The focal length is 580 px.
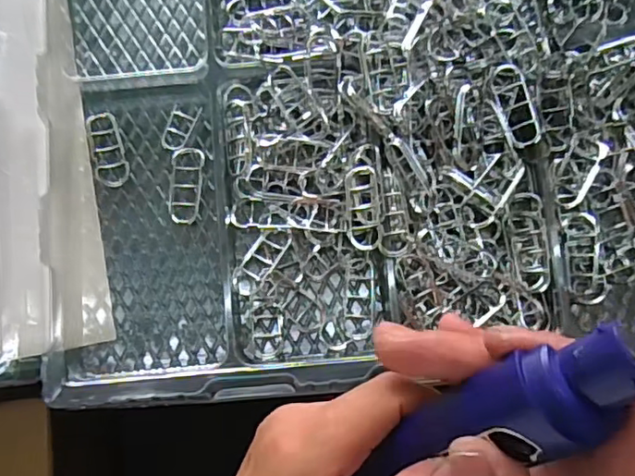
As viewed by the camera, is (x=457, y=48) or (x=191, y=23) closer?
(x=457, y=48)

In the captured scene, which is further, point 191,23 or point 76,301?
point 191,23

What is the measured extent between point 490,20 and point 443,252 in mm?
154

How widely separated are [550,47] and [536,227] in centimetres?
11.9

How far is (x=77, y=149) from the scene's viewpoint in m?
0.404

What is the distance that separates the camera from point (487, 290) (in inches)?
14.60

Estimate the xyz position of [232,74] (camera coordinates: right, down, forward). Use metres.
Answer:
(-0.060, -0.113, 0.409)

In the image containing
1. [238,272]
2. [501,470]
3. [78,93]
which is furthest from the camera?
[78,93]

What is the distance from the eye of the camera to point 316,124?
0.392 meters

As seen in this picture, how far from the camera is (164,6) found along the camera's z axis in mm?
431

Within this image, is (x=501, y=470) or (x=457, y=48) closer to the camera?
(x=501, y=470)

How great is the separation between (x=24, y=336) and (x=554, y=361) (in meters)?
0.329

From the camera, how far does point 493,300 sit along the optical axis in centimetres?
36.8

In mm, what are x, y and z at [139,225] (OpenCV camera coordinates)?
(-123, -7, 395)

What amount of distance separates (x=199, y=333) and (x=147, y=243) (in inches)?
2.80

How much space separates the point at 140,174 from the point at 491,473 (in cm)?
30.5

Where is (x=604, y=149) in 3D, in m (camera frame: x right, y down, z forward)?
(0.186, -0.057, 0.391)

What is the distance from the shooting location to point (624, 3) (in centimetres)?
42.6

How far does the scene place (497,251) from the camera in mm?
383

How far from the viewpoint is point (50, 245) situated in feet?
1.250

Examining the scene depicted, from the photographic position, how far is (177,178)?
401 mm

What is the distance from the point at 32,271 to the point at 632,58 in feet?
1.403

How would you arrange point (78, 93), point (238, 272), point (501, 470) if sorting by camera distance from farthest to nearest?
1. point (78, 93)
2. point (238, 272)
3. point (501, 470)
